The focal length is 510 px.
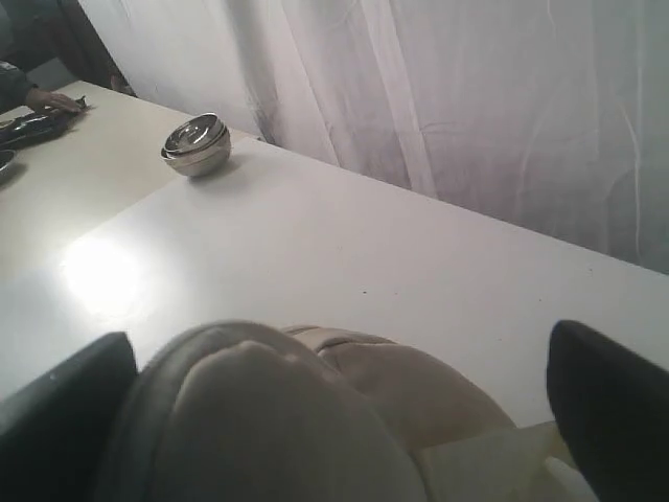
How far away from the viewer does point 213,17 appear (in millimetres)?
1130

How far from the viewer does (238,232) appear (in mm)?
830

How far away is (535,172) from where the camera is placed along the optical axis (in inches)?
27.57

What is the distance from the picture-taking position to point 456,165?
81.4 cm

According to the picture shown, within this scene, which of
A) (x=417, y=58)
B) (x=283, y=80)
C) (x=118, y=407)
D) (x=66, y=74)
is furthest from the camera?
(x=66, y=74)

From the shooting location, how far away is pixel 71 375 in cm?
9.6

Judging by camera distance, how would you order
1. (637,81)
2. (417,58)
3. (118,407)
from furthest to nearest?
(417,58), (637,81), (118,407)

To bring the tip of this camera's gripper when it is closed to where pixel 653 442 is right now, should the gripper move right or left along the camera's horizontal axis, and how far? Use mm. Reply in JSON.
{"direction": "right", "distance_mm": 50}

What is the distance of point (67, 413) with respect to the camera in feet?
0.30

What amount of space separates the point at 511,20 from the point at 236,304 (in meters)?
0.48

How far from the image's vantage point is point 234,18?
1.06 metres

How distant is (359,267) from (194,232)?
13.23 inches

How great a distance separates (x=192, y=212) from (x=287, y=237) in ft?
0.81

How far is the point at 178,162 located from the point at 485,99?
59.8 cm

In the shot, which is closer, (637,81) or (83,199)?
(637,81)

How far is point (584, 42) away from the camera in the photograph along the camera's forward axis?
546 mm

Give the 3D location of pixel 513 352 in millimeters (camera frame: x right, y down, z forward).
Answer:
(176, 120, 507)

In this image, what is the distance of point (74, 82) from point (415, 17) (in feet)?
6.64

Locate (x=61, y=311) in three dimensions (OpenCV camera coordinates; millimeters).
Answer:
(-416, 124, 793)

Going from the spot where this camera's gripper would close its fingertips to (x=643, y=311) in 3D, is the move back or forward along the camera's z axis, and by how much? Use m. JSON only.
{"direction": "forward", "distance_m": 0.385}

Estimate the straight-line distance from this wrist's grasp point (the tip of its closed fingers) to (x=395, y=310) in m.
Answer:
0.48

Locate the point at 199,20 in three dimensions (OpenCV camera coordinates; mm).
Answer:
(-310, -482, 1194)

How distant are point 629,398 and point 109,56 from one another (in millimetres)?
2245

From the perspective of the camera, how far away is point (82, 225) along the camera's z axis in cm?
102.6

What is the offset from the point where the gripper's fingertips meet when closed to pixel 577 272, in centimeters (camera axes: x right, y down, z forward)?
(26.3, 1.2, 44.5)

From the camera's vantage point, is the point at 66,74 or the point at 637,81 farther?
the point at 66,74

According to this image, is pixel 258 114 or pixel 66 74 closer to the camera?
pixel 258 114
